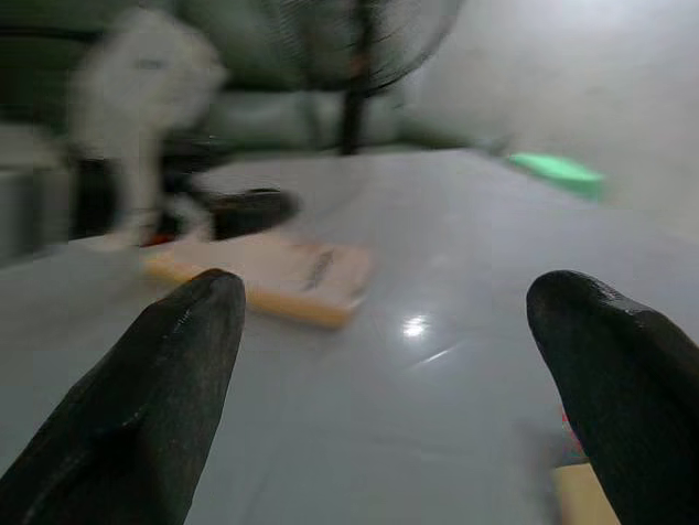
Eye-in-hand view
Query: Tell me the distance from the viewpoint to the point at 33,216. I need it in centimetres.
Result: The point at 33,216 sits about 19.8 cm away.
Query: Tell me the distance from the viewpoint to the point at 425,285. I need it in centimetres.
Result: The point at 425,285 sits about 39.0 cm away.
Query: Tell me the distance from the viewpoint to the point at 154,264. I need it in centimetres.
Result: The point at 154,264 sits about 32.3 cm away.
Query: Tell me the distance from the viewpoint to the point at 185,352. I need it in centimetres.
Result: The point at 185,352 sits about 7.0 cm away.
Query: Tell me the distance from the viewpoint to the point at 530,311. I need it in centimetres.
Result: The point at 530,311 sits about 10.2 cm away.
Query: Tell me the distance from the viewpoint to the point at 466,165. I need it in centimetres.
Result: The point at 466,165 sits about 81.7 cm away.
